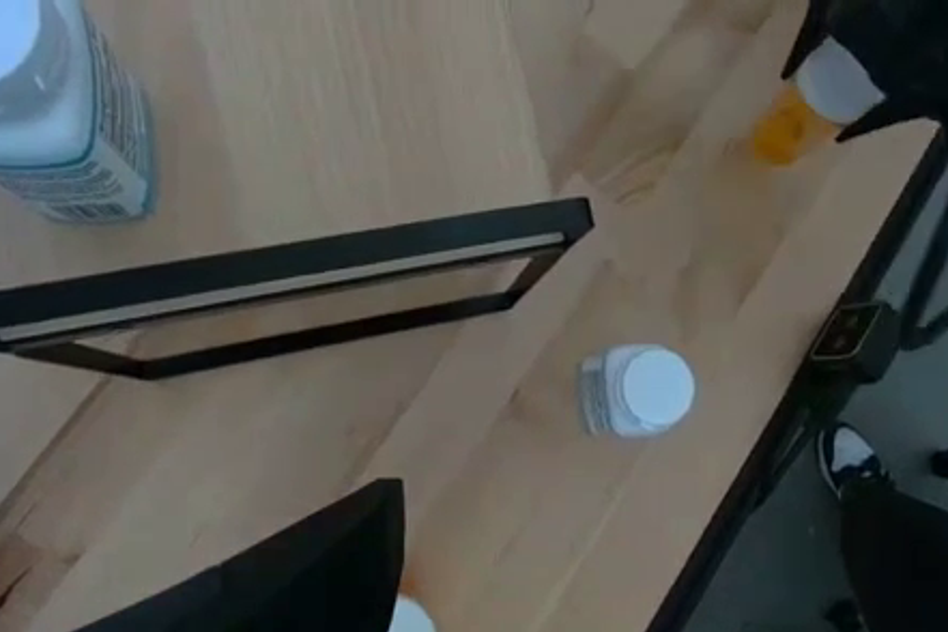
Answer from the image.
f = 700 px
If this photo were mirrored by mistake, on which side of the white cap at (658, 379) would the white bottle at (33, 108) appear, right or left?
right

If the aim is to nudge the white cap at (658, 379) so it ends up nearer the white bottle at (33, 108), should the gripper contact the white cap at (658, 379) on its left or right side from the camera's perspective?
right

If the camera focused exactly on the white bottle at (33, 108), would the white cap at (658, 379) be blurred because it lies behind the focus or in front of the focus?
behind the focus

